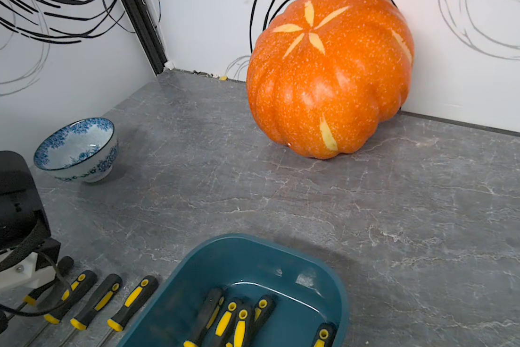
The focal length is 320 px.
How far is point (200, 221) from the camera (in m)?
0.423
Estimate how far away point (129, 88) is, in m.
0.734
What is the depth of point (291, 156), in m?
0.483
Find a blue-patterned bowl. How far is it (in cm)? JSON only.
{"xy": [78, 141], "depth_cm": 52.0}
